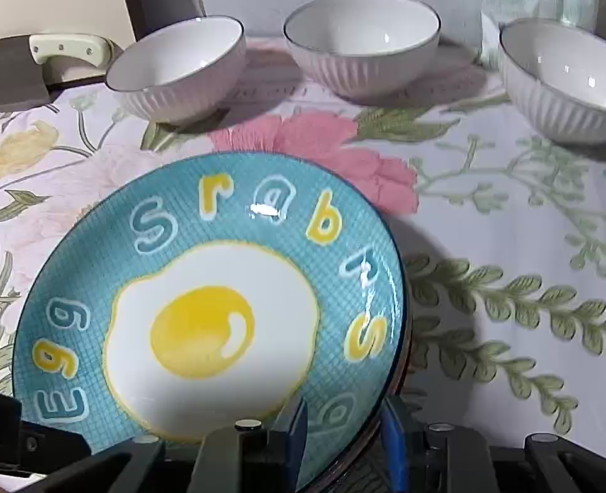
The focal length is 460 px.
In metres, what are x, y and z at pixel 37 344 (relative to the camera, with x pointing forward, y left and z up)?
(0.215, 0.141, -0.047)

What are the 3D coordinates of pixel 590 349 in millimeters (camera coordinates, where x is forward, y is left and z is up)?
(207, -149, -50)

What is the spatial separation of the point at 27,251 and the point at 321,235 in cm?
24.0

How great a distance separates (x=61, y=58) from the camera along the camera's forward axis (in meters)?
0.44

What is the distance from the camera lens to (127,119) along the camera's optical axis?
403mm

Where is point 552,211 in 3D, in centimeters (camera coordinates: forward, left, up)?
(26.5, -15.6, 2.6)

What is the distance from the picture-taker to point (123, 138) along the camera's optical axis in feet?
1.26

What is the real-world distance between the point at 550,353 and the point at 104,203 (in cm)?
26.0

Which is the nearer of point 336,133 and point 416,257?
point 416,257

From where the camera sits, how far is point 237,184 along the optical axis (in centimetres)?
26.5

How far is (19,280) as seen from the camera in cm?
30.5

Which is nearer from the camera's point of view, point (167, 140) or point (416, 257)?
point (416, 257)

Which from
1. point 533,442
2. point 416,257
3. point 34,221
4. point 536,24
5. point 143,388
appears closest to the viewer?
point 533,442

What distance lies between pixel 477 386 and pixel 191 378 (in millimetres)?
137

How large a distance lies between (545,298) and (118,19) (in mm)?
446

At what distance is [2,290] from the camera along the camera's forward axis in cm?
30.3

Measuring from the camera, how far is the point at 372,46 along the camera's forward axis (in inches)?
14.73

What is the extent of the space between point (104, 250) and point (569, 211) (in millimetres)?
283

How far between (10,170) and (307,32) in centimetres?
31.2

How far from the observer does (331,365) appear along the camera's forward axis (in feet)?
0.65

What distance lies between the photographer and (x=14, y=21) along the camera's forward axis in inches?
16.82

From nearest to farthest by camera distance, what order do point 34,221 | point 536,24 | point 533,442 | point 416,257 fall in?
point 533,442 → point 416,257 → point 536,24 → point 34,221

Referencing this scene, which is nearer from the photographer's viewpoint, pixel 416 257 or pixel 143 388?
pixel 143 388
